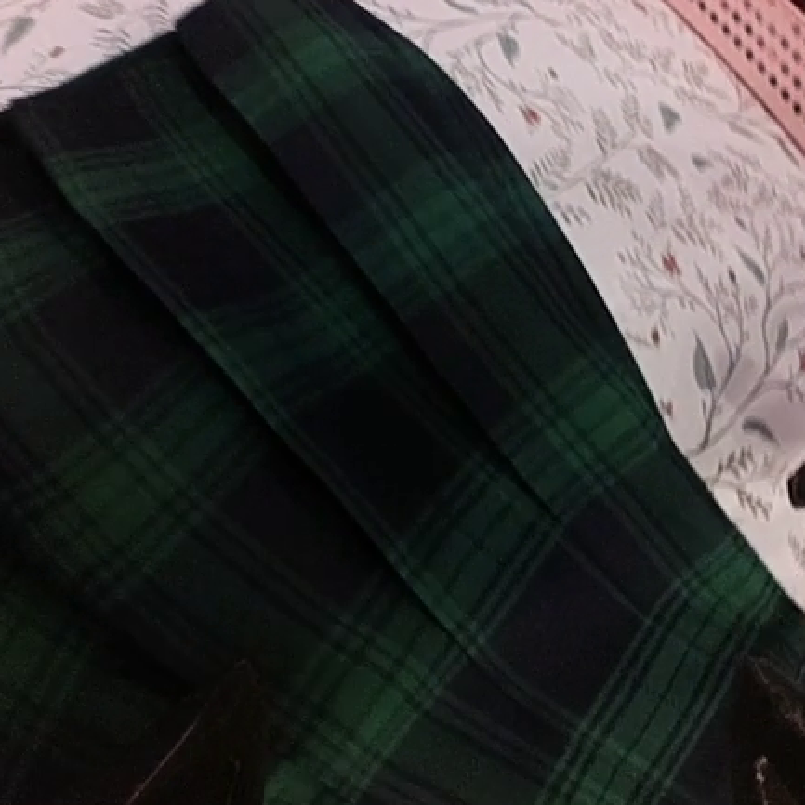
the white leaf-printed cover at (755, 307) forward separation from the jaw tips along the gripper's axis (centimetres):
26.9
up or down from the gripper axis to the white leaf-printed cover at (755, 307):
down
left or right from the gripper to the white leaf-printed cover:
right
